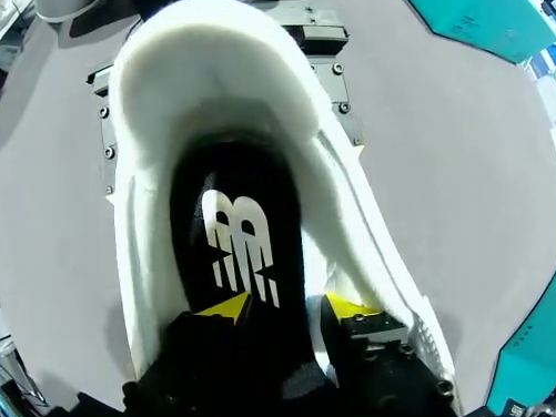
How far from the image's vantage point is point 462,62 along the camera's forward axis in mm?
178

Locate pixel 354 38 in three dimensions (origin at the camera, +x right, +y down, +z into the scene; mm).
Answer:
(67, -154, 164)

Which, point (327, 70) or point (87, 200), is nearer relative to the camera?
point (327, 70)

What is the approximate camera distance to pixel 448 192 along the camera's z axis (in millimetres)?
159

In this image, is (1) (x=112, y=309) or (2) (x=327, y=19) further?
(1) (x=112, y=309)

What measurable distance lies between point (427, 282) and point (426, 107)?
15.0 centimetres

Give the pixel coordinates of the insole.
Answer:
(244,254)

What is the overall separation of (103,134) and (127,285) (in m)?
0.071

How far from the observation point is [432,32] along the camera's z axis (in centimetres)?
17.8

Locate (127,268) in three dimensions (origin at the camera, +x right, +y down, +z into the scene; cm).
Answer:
(-4.9, 1.9, 6.3)

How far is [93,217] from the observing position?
134 mm

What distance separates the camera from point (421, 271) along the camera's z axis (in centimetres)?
15.1

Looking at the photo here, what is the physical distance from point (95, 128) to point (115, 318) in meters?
0.147

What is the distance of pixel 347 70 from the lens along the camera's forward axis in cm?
16.0

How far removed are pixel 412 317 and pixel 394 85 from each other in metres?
0.179

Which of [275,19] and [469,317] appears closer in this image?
[275,19]

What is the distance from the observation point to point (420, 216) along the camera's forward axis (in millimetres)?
155

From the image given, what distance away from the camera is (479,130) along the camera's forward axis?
0.170 meters
